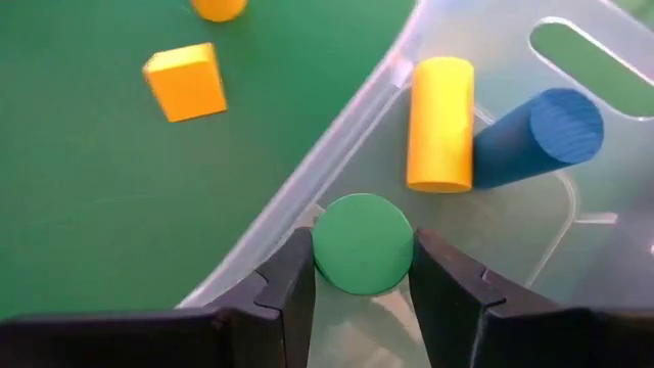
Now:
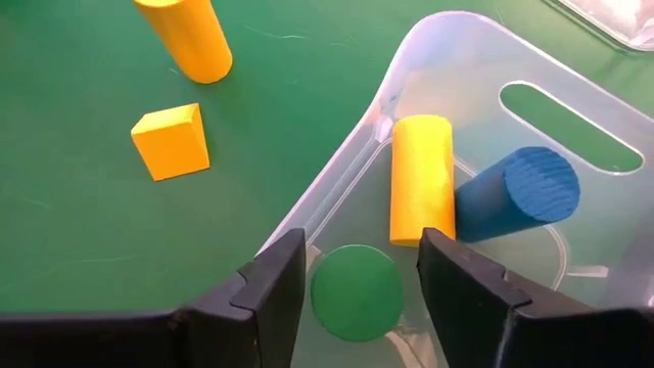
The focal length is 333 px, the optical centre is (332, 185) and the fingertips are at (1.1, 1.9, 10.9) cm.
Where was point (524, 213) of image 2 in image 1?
[547, 154]
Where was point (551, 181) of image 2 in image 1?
[576, 123]
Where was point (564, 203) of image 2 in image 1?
[587, 146]
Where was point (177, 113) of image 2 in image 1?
[192, 52]
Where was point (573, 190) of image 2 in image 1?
[597, 133]
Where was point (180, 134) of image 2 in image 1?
[196, 74]
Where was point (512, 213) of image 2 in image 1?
[533, 155]
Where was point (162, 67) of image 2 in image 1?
[174, 6]
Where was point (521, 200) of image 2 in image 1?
[545, 142]
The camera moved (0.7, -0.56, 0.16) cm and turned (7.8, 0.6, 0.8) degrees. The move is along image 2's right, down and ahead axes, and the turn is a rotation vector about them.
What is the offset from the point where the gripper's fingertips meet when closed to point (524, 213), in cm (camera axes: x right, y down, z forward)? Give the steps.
Same point in image 1: (547, 154)
Lens distortion: small
With the camera's turn undone = (547, 154) rotated by (-7.8, -0.6, -0.8) degrees = (541, 197)
Shift in x = 541 - 524 = 17 px
Pixels from centre = 541 - 332 = 209 px
Depth = (focal length * move right - pixels from centre * move ahead) / shift = (333 * 0.7 - 209 * 0.16) / 17 = (233.1 - 33.44) / 17 = 199.66 / 17 = 11.7 cm
Right of the camera = (x - centre x) * depth / focal length = (524 - 332) * 11.7 / 333 = 6.7 cm
Down from the camera = (y - centre y) * depth / focal length = (213 - 185) * 11.7 / 333 = 1.0 cm
From the fingertips = (right, down, depth) - fingertips = (6.7, 1.0, 11.7) - (1.1, 1.9, 10.9) = (5.6, -0.9, 0.8) cm
Between the fingers? no
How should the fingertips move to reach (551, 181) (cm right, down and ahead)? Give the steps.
Same point in image 1: (576, 123)
Lens distortion: small, but the point shifts too little to triangulate reliably
Depth ≈ 12.5 cm
Right of the camera = (x - centre x) * depth / focal length = (551 - 332) * 12.5 / 333 = 8.2 cm
Down from the camera = (y - centre y) * depth / focal length = (181 - 185) * 12.5 / 333 = -0.2 cm
From the fingertips = (right, down, depth) - fingertips = (8.2, -0.2, 12.5) - (1.1, 1.9, 10.9) = (7.1, -2.1, 1.6) cm
Between the fingers? no
